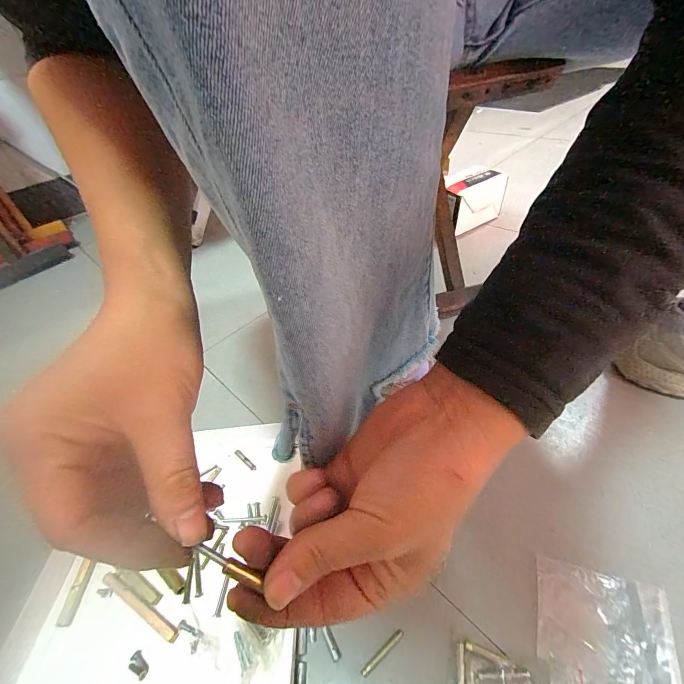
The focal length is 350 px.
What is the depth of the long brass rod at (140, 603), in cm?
29.0
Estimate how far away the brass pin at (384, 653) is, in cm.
25.5
